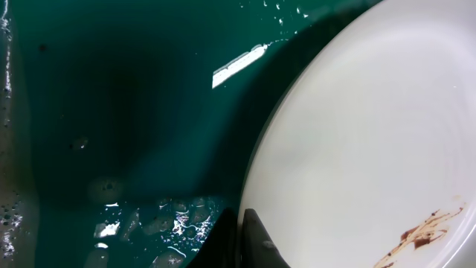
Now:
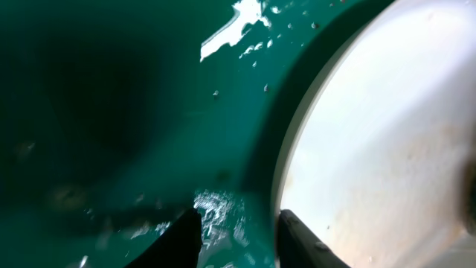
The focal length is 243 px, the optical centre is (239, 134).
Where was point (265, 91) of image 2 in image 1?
moved
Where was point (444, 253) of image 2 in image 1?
out of view
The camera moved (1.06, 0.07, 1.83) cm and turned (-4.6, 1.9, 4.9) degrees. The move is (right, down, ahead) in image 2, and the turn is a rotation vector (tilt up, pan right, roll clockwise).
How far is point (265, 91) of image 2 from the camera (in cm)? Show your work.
Match in image 1: it moved, so can't triangulate
Depth by eye ~ 9.0 cm
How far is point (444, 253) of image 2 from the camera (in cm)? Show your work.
Match in image 1: out of view, so can't triangulate
Depth by eye ~ 16.8 cm
